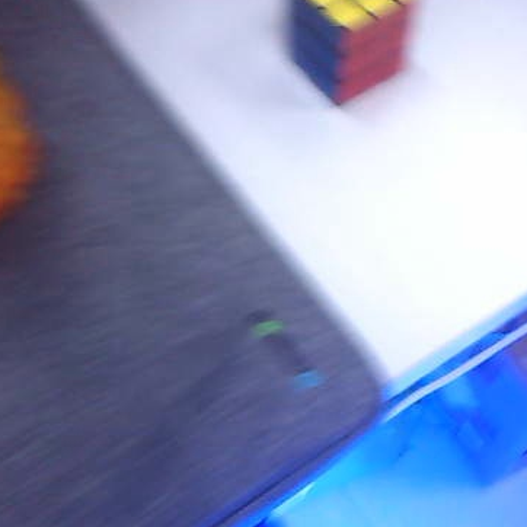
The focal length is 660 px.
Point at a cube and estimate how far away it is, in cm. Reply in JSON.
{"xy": [347, 35], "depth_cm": 36.9}
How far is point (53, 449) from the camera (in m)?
0.294
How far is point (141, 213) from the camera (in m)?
0.358
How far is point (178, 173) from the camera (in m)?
0.372
